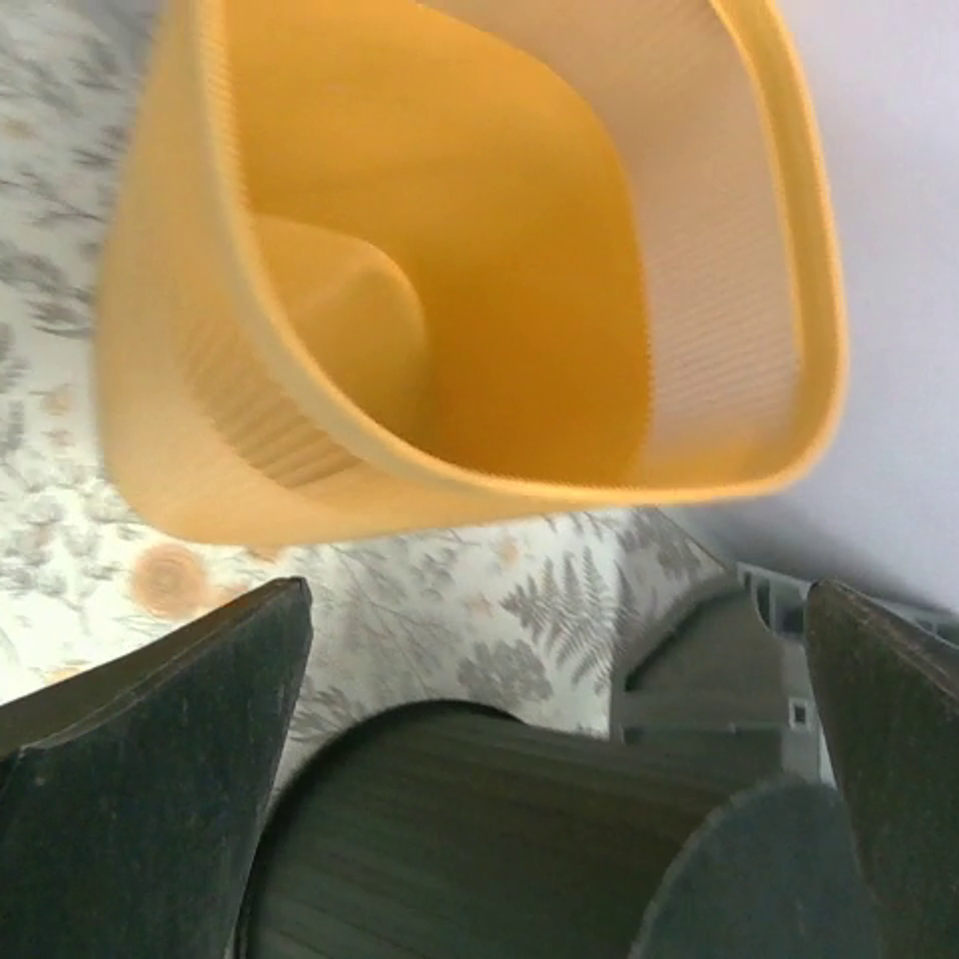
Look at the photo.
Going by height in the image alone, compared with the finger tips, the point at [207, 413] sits higher.
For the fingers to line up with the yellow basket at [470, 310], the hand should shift 6.3 cm to the left.
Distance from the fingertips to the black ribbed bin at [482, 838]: 24.3 cm.
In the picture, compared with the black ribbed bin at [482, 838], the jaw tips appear higher.
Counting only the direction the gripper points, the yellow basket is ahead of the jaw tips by 35.7 cm.
